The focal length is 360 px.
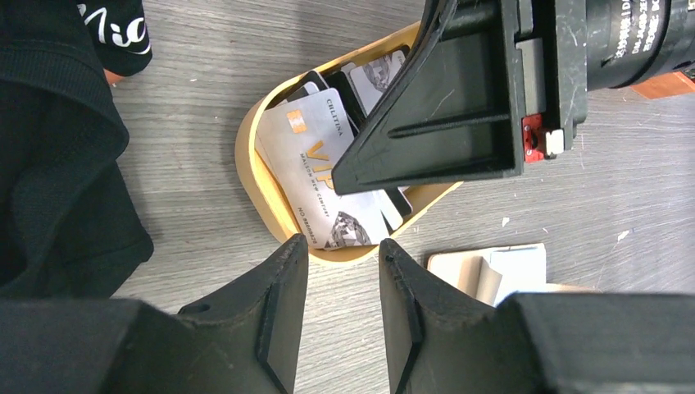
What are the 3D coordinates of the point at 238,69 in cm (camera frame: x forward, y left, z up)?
(19.8, 6.1, 7.3)

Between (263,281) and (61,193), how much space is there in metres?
0.087

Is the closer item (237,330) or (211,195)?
(237,330)

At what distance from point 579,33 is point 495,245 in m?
0.224

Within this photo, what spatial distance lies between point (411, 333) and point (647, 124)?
557mm

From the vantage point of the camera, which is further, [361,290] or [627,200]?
[627,200]

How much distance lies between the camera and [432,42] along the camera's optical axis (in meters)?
0.131

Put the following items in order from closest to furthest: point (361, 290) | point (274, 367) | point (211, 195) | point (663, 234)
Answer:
point (274, 367), point (211, 195), point (361, 290), point (663, 234)

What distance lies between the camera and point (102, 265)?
0.497 feet

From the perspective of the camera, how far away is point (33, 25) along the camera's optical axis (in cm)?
12.0

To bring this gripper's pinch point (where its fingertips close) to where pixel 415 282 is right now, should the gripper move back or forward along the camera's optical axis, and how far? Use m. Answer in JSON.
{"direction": "back", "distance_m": 0.059}

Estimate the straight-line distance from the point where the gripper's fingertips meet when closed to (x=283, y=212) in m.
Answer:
0.046

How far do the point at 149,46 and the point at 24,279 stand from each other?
107 millimetres

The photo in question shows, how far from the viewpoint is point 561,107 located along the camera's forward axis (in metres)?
0.128

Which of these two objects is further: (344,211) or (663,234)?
(663,234)

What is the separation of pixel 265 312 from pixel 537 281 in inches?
12.79

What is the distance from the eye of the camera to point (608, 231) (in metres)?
0.418

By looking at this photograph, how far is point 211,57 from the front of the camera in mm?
191

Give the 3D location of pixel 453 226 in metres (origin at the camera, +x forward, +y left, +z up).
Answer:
(0.287, -0.086, -0.022)

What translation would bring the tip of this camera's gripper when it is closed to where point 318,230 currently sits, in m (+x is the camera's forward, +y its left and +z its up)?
(0.037, 0.013, 0.002)

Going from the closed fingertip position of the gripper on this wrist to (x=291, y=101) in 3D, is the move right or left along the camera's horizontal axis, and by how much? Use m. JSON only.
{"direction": "left", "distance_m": 0.025}

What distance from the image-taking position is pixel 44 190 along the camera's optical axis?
0.123 m

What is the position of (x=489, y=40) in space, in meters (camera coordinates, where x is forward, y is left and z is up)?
(0.135, -0.055, 0.061)

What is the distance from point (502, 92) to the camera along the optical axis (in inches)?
5.39

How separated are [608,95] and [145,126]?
0.472m

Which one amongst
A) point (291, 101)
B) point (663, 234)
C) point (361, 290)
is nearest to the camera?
point (291, 101)

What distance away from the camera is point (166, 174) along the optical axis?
7.18 inches
